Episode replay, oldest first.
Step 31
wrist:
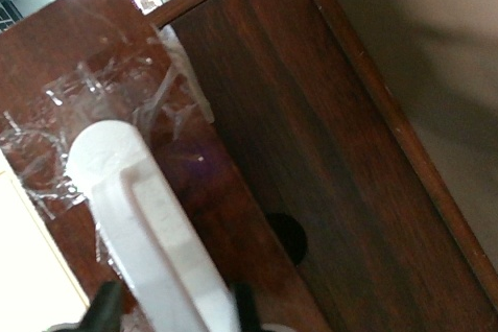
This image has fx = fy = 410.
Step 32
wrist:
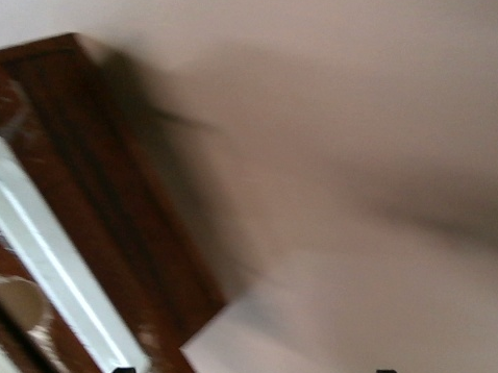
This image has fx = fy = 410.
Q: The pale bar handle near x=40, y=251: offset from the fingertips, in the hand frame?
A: 17.8 cm to the left, 0.6 cm up, 15.7 cm forward
